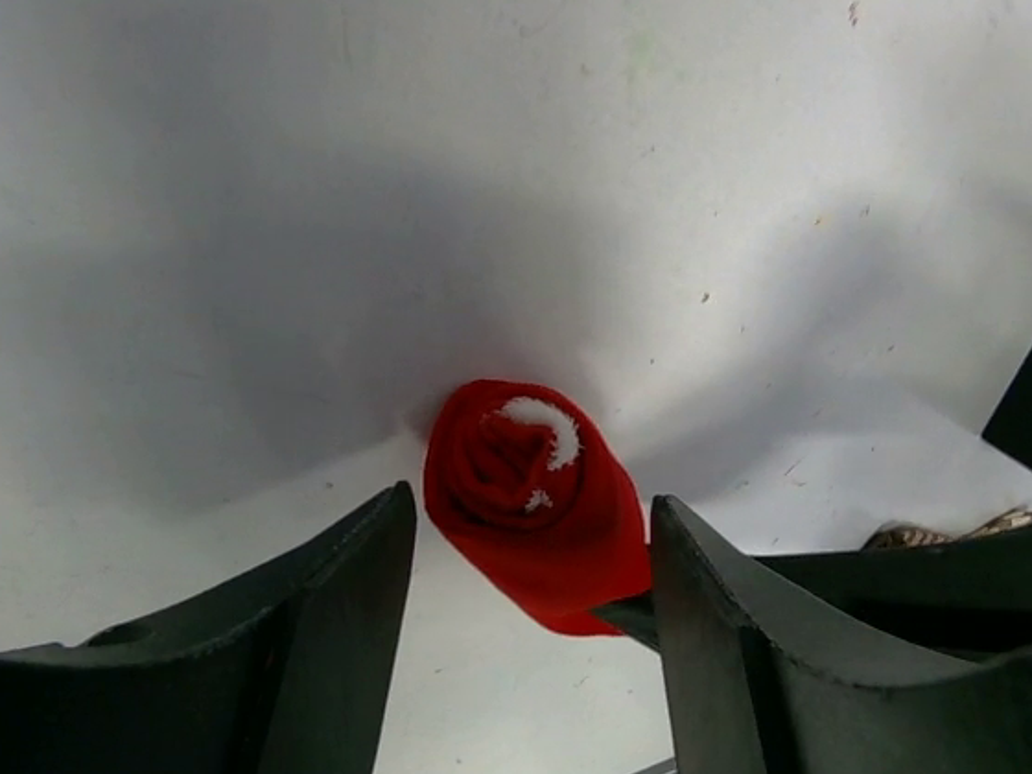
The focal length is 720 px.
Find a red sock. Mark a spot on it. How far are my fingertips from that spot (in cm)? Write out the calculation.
Where the fingertips would meet: pixel (530, 507), depth ≈ 14.9 cm
Red sock: pixel (527, 491), depth ≈ 16.4 cm
Forward = object depth − fingertip depth = 16.4 − 14.9 = 1.5 cm
Right of the fingertips ≈ -0.1 cm
Down from the fingertips ≈ -0.2 cm
Distance = √(forward² + right² + down²) = √(1.5² + (-0.1)² + (-0.2)²) = 1.5 cm
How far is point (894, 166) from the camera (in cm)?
21.3
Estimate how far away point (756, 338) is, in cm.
22.6
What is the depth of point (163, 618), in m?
0.08
